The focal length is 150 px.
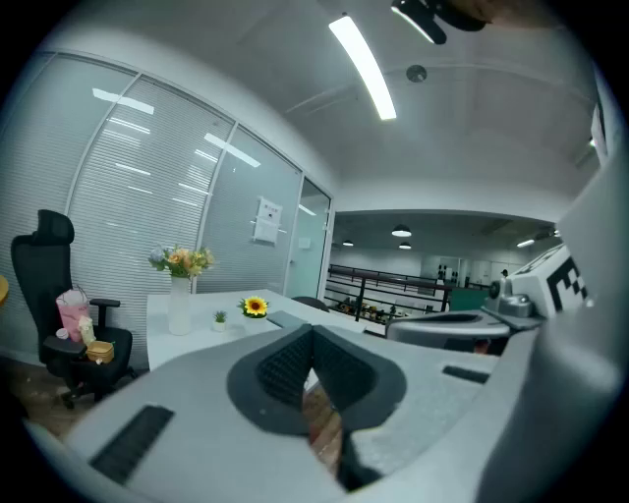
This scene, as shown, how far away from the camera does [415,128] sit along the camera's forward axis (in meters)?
1.740

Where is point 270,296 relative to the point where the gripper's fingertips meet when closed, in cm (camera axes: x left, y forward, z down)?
(37.1, 112.1, 33.2)

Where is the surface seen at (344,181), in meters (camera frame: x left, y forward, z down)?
(-0.672, 2.917, -1.498)

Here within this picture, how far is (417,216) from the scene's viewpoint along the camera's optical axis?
3.485 meters

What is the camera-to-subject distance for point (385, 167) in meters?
2.423

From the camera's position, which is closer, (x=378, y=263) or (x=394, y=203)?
(x=394, y=203)

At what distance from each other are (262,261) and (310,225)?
1.101 m

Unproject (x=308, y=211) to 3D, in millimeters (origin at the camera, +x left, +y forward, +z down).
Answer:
(75, 2376, -662)

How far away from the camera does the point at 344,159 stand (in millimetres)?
2993

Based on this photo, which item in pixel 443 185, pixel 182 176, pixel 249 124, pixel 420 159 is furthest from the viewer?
pixel 420 159

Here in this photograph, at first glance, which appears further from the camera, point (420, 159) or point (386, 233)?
point (386, 233)

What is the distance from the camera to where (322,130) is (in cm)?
228.9

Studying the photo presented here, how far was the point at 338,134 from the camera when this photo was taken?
2.379 m

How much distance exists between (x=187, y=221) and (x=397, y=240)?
15.998 ft

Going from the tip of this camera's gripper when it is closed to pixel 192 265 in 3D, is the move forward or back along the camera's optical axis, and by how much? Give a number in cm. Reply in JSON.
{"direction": "forward", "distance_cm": 34.3}

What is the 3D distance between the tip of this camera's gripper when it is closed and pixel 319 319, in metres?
0.855

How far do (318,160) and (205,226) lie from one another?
2114mm

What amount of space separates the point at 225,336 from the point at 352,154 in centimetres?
367.1

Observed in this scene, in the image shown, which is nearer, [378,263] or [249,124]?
[249,124]

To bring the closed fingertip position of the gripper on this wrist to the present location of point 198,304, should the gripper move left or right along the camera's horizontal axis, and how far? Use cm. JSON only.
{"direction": "left", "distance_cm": 70.9}

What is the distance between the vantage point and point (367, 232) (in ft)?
15.656

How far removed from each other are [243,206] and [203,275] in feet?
2.504

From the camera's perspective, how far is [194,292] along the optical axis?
1.040m

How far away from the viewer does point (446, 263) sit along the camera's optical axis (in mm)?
3346

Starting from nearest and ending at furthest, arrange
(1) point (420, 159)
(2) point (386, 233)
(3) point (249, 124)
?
1. (3) point (249, 124)
2. (1) point (420, 159)
3. (2) point (386, 233)

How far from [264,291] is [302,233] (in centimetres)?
119.8

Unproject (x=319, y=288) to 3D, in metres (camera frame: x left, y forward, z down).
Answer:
(-0.137, 2.758, 0.693)
